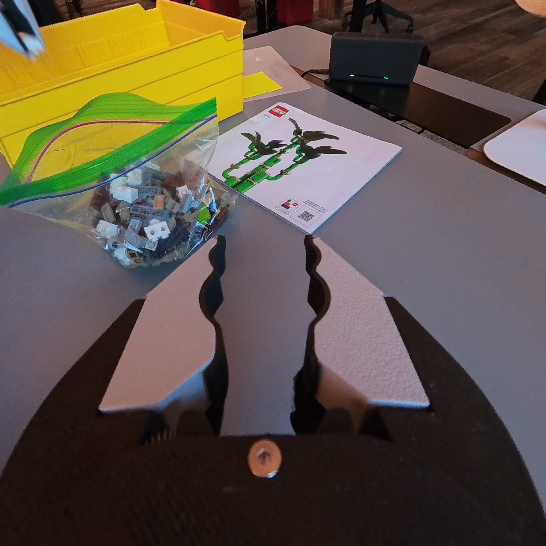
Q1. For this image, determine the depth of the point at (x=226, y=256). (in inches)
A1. 9.9

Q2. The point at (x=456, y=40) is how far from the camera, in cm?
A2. 236.7

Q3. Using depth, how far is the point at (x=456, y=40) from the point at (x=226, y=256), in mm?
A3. 3323

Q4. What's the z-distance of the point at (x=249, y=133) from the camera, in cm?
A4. 36.4

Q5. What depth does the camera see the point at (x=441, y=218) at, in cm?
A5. 26.5

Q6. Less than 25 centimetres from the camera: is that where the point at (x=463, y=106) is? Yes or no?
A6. no

